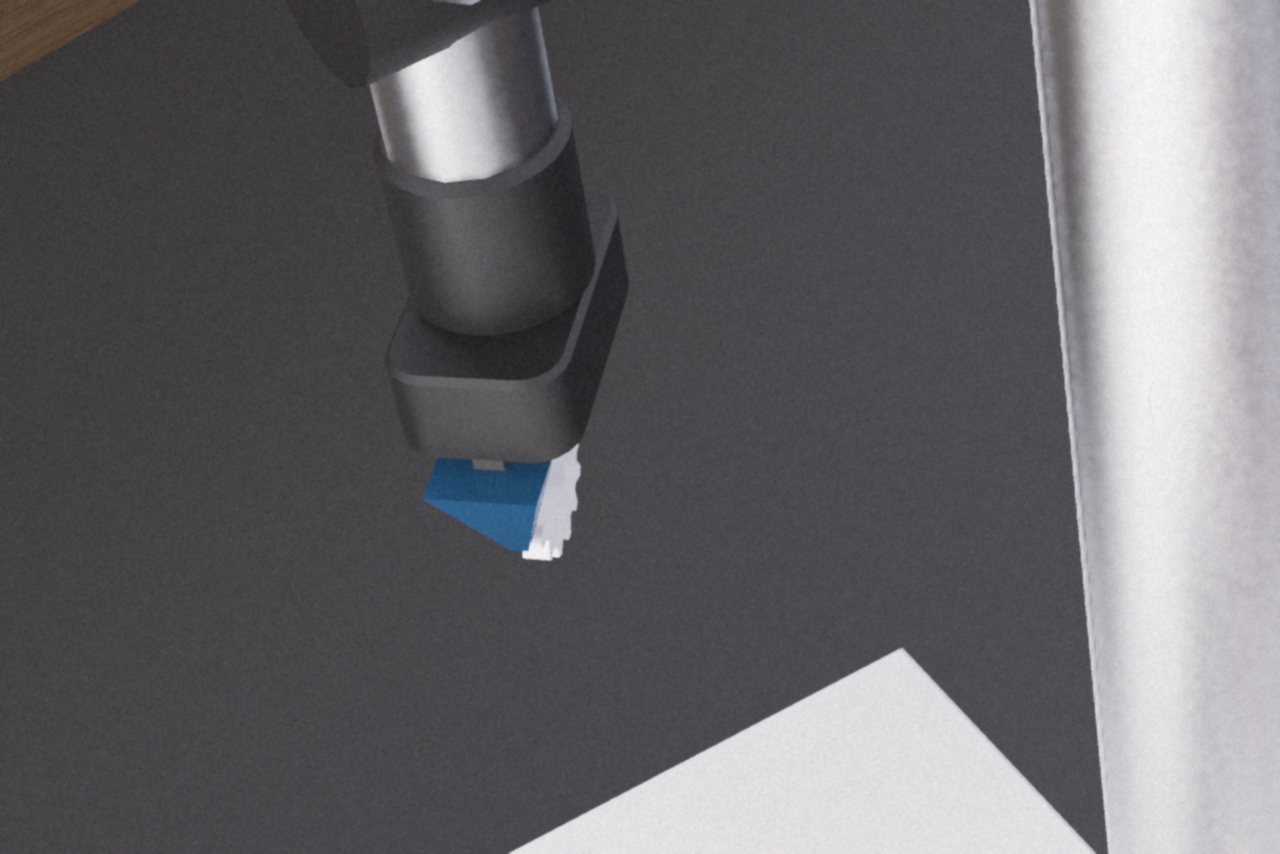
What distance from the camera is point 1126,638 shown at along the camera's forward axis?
1.252 feet

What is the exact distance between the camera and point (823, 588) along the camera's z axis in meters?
2.024

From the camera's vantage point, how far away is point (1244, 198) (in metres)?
0.312

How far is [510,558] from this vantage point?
2137 millimetres

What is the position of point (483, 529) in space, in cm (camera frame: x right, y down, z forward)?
(-5.0, 3.3, 70.8)

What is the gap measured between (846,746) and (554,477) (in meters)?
0.150

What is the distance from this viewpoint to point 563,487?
75.8 cm

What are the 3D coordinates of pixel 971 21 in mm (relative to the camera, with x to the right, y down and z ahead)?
(414, -507, 2754)

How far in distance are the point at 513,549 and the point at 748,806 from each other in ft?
0.456

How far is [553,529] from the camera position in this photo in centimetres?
74.9

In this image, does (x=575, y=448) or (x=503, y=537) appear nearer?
(x=503, y=537)

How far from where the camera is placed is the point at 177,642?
2133mm

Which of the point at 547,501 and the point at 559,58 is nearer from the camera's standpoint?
the point at 547,501

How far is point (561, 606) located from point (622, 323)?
0.436 metres

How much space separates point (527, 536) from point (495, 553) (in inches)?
56.83

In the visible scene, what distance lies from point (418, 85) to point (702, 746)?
134.8 centimetres

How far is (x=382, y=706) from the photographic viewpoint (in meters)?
2.013

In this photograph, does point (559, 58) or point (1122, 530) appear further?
point (559, 58)

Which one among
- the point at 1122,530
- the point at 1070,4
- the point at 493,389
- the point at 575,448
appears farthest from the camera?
the point at 575,448

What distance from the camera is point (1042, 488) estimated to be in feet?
6.798

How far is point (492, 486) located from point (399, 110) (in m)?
0.127

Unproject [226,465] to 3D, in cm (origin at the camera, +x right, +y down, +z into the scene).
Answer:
(-43.8, 4.1, 233.6)

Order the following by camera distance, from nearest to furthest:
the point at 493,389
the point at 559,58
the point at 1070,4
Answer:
1. the point at 1070,4
2. the point at 493,389
3. the point at 559,58
